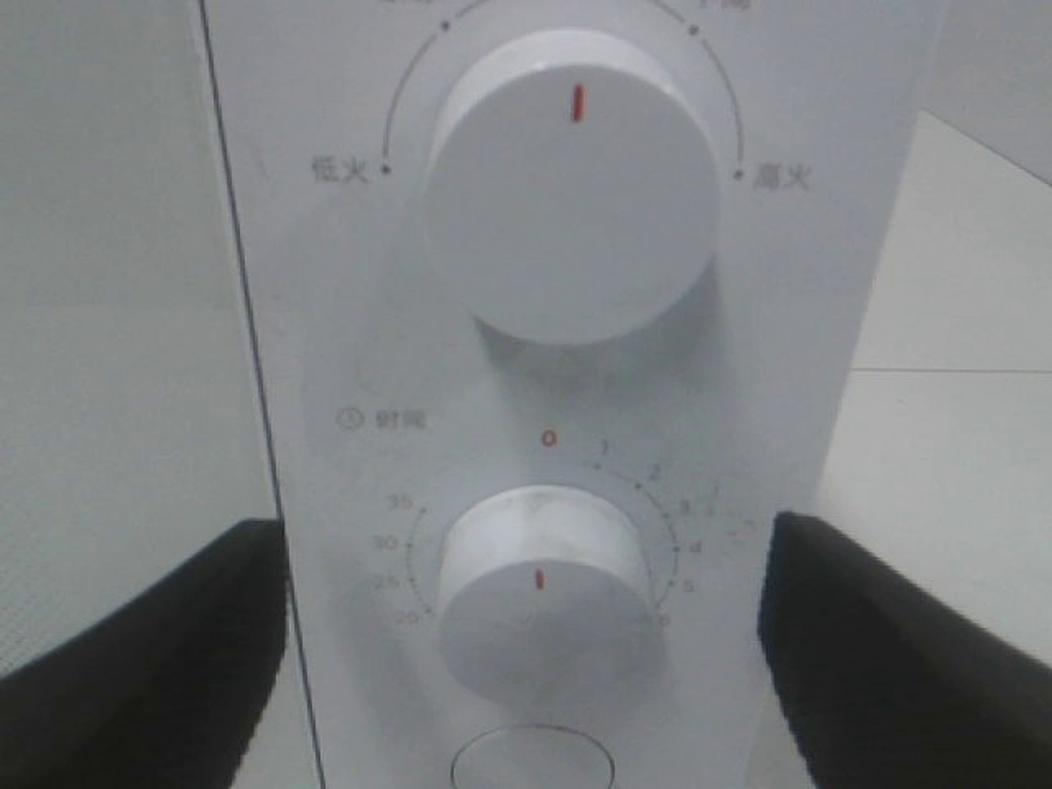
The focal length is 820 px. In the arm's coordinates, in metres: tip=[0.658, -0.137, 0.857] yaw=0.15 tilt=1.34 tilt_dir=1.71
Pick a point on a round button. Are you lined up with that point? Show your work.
Round button: at (530, 765)
Spot straight below the gripper: (520, 665)
Error right in the image ≈ 0.006 m
Error up in the image ≈ 0.017 m (measured parallel to the ground, though from here the point appears below the landing spot)
Image right, in the arm's axes = (cos(yaw), sin(yaw)) = (cos(0.15), sin(0.15)) = (0.989, 0.149)
Image up, in the arm's axes = (-sin(yaw), cos(yaw)) = (-0.149, 0.989)
Move = error right × image right + error up × image up = 0.006 × (0.989, 0.149) + 0.017 × (-0.149, 0.989) = (0.003, 0.018) m
Target = tip + move = (0.658, -0.137) + (0.003, 0.018) = (0.661, -0.119) m
Length of the move = √(0.003² + 0.018²) = 0.018 m
Lined up (within 0.02 m)? 0.018 < 0.02, so yes
